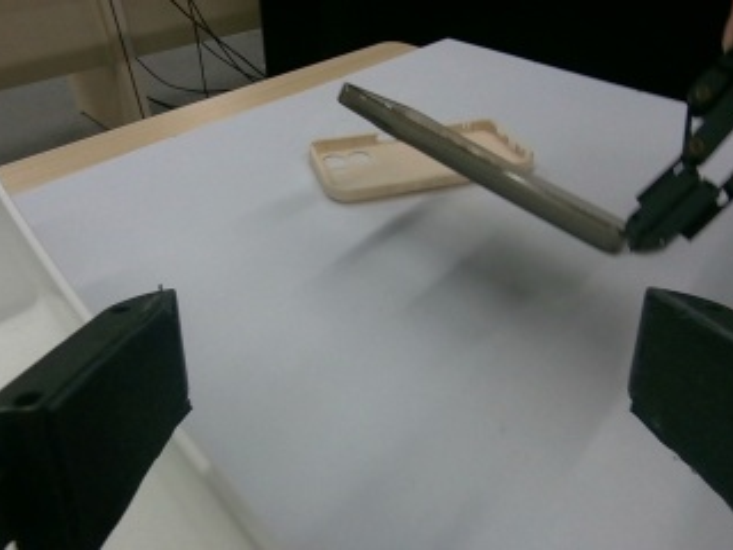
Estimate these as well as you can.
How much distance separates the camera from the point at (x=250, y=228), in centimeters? 33.2
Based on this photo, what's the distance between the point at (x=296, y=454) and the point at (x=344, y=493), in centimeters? 2.7
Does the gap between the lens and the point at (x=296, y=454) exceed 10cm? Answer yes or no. yes
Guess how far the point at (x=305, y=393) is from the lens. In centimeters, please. 23.5
